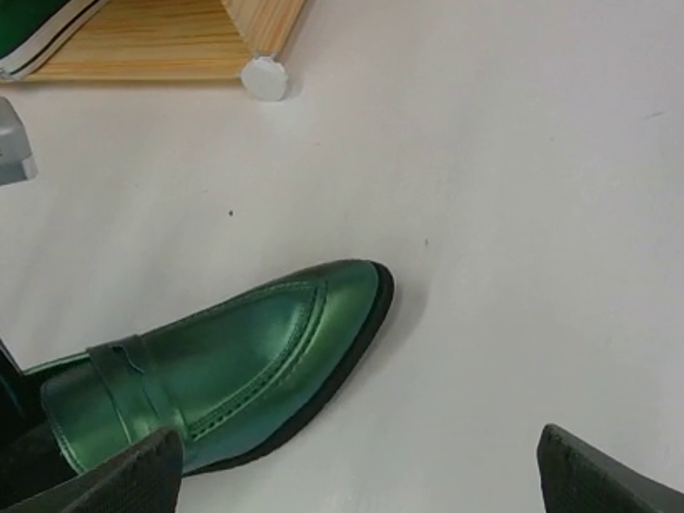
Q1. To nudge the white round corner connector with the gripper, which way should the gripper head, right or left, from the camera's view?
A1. Left.

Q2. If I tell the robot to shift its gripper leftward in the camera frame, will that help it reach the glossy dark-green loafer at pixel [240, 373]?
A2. Yes.

